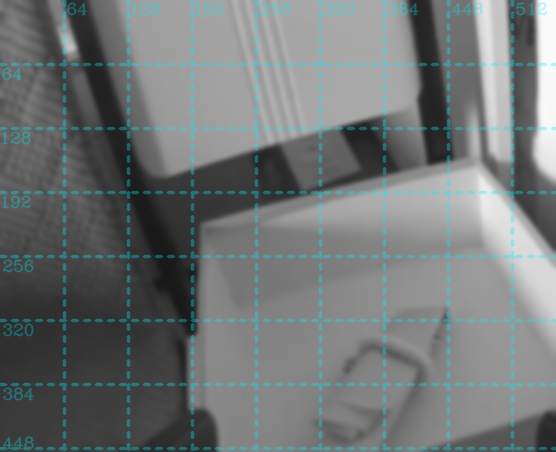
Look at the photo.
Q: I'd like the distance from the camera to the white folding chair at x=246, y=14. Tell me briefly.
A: Close to 63.7 centimeters.
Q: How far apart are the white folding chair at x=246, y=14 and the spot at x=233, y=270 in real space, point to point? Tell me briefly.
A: Around 28.0 centimeters.
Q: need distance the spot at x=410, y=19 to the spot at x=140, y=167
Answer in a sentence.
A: They're about 35.8 centimeters apart.
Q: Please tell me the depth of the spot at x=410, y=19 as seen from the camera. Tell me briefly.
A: Close to 68.8 centimeters.
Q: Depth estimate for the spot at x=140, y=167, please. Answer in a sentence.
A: The camera is 66.5 centimeters from the spot at x=140, y=167.
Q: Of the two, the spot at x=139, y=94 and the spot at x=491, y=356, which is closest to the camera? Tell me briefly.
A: The spot at x=491, y=356.
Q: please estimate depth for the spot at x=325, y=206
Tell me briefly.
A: Somewhere near 63.5 centimeters.
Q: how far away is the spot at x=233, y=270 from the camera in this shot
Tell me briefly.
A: Maybe 65.7 centimeters.
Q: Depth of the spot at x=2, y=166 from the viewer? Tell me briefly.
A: Roughly 62.1 centimeters from the viewpoint.
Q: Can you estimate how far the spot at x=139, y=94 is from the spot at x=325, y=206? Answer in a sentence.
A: My estimate is 23.6 centimeters.
